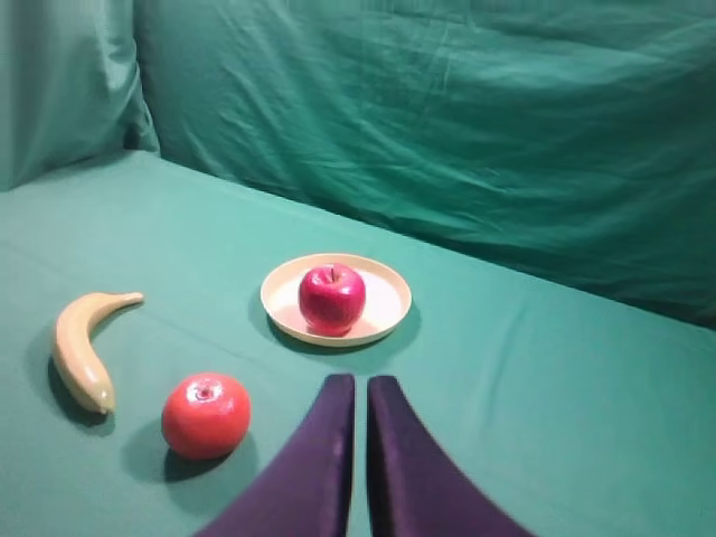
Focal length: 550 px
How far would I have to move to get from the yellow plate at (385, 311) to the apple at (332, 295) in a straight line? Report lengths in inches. 4.2 inches
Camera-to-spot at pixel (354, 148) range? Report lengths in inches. 35.2 inches
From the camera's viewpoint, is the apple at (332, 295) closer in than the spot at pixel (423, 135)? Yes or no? yes
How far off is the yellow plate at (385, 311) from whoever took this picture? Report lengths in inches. 27.0 inches
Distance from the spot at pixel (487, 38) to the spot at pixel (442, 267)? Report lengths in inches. 12.3 inches
